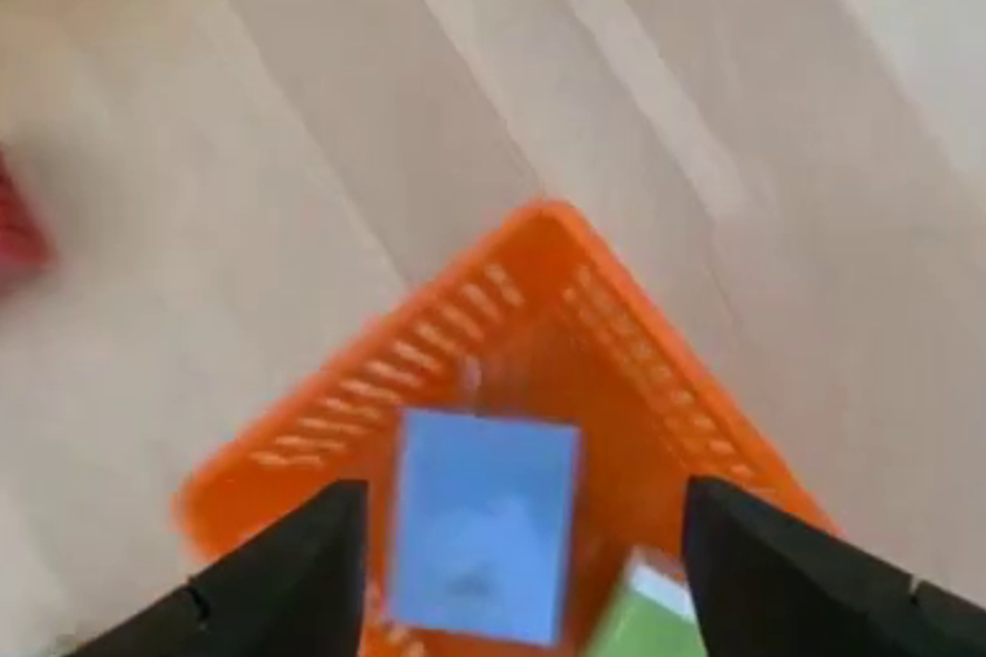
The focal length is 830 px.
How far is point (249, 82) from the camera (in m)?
0.24
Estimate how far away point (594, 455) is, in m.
0.23
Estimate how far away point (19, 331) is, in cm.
25.1
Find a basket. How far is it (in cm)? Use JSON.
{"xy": [531, 333], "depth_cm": 23.0}
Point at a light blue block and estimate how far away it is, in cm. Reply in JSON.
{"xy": [487, 468], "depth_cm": 20.1}
